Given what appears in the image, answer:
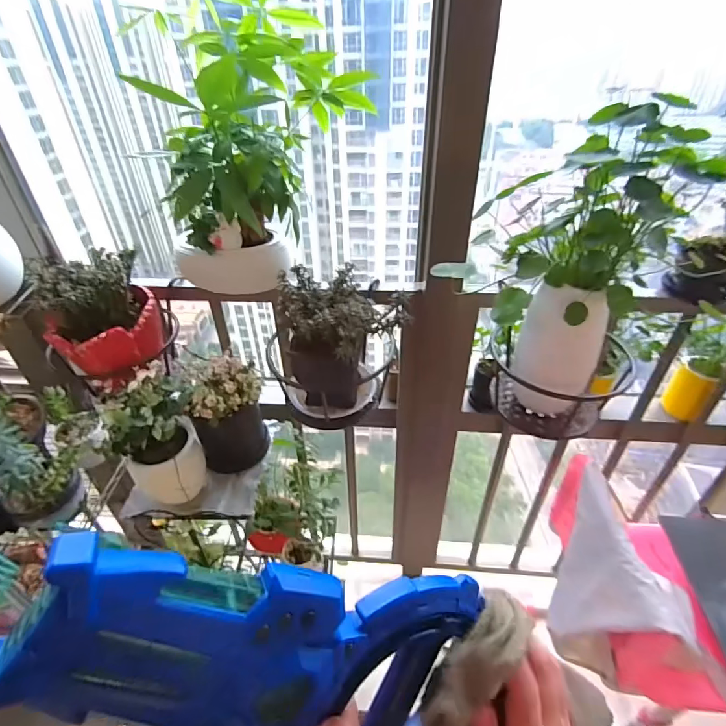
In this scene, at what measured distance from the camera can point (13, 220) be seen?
796 mm

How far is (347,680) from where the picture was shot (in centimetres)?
23.6

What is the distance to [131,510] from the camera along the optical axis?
733 millimetres

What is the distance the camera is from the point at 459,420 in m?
0.968

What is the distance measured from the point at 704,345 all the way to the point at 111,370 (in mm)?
1140

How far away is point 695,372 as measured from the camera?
935 mm

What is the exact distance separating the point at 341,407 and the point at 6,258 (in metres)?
0.626

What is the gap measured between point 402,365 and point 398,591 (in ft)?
2.128

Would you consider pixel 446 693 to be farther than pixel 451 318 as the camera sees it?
No

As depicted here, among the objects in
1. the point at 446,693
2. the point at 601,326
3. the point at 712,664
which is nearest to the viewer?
the point at 446,693

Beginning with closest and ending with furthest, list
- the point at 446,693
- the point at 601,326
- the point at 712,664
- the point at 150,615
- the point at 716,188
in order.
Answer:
the point at 150,615 → the point at 446,693 → the point at 601,326 → the point at 716,188 → the point at 712,664

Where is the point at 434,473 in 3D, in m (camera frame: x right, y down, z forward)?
(0.184, 0.287, 1.101)

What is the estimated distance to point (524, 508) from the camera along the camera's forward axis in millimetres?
1302

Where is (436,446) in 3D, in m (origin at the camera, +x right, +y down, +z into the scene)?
(0.177, 0.201, 1.031)

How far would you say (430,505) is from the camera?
1180 mm

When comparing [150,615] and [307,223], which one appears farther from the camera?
[307,223]

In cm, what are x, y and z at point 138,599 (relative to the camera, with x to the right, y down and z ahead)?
(-9.3, 9.8, 17.4)

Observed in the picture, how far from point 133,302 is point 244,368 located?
24.2 centimetres

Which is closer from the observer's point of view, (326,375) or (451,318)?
(326,375)

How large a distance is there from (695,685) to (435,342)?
852 mm

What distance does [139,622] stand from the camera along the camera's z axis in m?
0.177

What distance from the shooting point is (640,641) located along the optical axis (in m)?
0.690

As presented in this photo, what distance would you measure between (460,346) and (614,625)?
0.526 meters
